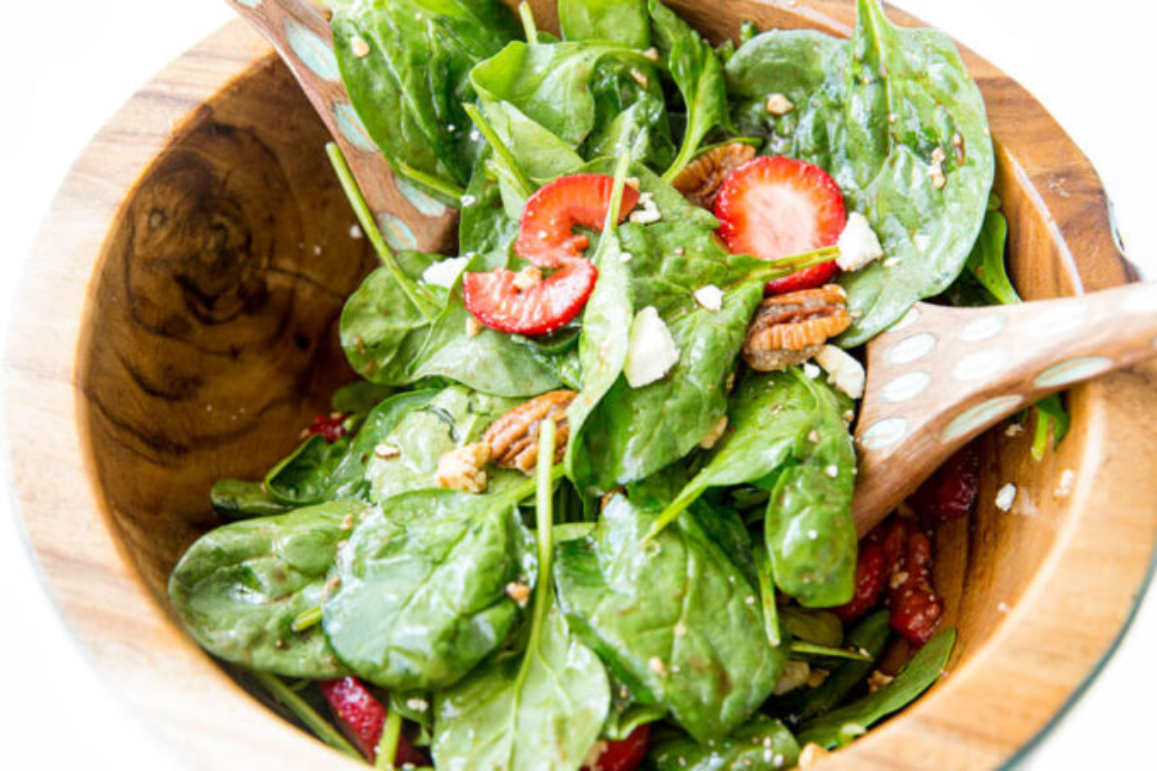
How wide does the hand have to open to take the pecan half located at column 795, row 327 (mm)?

16 mm.

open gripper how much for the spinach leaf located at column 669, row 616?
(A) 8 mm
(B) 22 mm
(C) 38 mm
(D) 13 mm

C

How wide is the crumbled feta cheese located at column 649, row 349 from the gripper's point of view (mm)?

11 mm.

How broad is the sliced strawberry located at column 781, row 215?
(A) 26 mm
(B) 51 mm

A

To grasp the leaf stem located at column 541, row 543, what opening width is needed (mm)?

3 mm.

